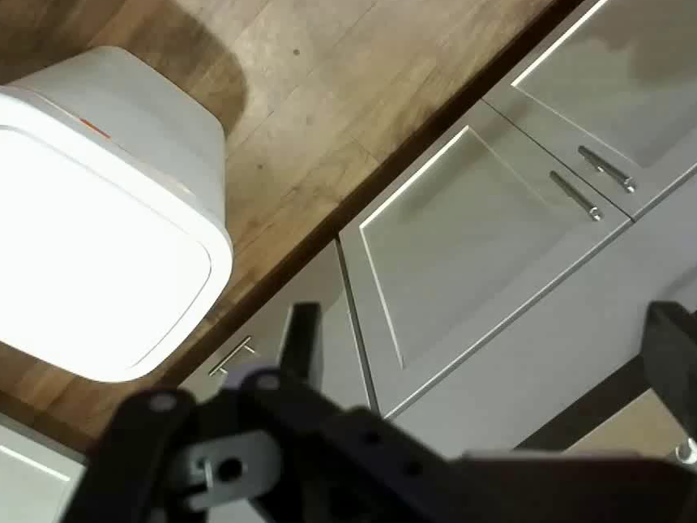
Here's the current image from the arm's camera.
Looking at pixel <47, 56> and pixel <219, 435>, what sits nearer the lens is pixel <219, 435>.
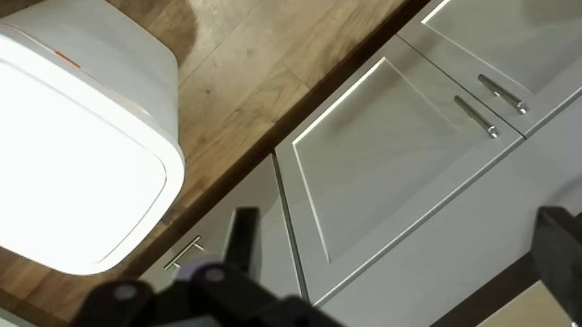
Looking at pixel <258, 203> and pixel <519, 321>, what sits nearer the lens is pixel <519, 321>.
